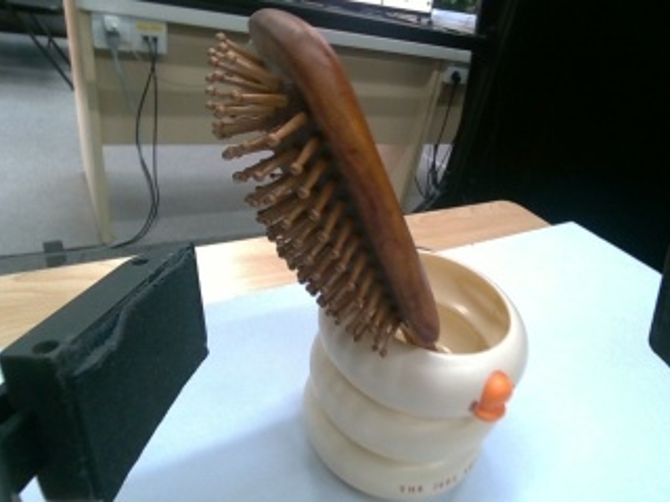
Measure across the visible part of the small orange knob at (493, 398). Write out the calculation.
Actual span ≈ 2.0 cm
Opposite edges: (482, 418), (507, 377)
Span in pixels = √((507 − 482)² + (418 − 377)²) = 48 px
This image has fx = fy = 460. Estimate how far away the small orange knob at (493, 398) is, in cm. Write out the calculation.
Depth = focal length × actual span / span in pixels = 460 × 2.0 / 48 = 19.2 cm
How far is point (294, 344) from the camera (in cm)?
31.0
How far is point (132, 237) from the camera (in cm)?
149.1
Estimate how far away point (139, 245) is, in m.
1.453
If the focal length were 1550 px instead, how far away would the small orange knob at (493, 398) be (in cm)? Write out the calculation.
Depth = focal length × actual span / span in pixels = 1550 × 2.0 / 48 = 64.6 cm
